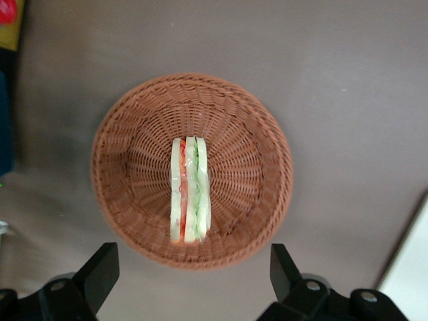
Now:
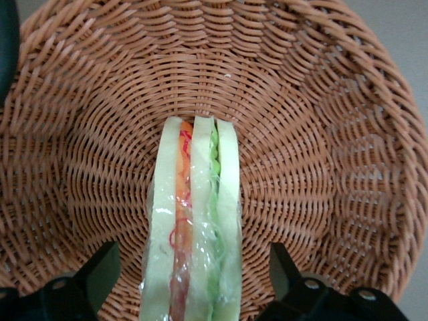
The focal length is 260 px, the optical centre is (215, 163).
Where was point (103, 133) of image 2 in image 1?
[145, 148]
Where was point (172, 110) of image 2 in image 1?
[176, 133]
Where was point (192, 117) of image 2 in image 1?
[185, 136]
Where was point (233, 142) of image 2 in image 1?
[204, 148]
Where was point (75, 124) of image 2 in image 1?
[130, 144]
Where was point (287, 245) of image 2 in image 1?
[241, 194]
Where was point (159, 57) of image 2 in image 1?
[167, 109]
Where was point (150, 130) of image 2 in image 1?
[167, 144]
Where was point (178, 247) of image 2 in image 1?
[182, 191]
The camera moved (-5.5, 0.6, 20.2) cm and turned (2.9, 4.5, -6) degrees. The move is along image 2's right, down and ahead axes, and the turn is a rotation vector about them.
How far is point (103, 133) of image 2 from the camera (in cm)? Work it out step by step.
In image 1: (145, 148)
Lens distortion: small
Without the rotation = (145, 148) rotated by (-2.9, -4.5, 6) degrees = (124, 152)
Disparity in x = 124 − 103 = 21 px
Pixels from centre = 124 − 215 = -91 px
Depth = (focal length × move right − pixels from centre × move ahead) / disparity = (260 × (-5.5) − (-91) × 20.2) / 21 = (-1430 − (-1838.2)) / 21 = 408.2 / 21 = 19.4 cm
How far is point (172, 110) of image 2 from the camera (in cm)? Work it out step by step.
In image 1: (176, 133)
Lens distortion: small
Without the rotation = (176, 133) rotated by (-2.9, -4.5, 6) degrees = (158, 141)
Disparity in y = 141 − 110 = 31 px
Pixels from centre = 141 − 163 = -22 px
Depth = (focal length × move down − pixels from centre × move ahead) / disparity = (260 × 0.6 − (-22) × 20.2) / 31 = (156 − (-444.4)) / 31 = 600.4 / 31 = 19.4 cm
